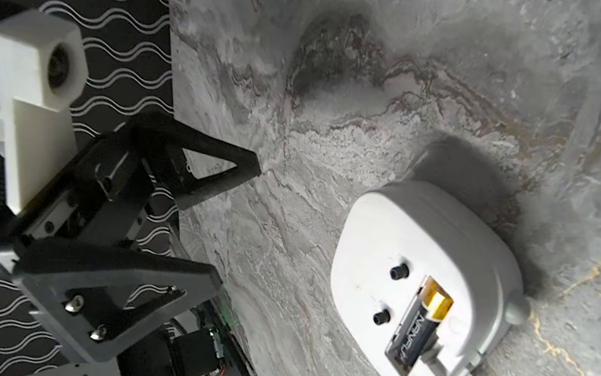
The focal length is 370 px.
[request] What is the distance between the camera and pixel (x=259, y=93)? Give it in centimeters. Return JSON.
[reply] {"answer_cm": 36.7}
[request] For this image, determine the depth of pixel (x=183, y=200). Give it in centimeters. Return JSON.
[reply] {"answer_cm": 27.4}
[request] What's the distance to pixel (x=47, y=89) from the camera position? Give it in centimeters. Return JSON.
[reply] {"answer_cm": 17.3}
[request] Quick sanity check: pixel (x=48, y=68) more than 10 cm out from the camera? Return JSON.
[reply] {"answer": true}
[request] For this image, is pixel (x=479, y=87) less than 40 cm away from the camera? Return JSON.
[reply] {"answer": true}
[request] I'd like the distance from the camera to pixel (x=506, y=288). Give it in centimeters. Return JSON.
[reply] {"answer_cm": 15.0}
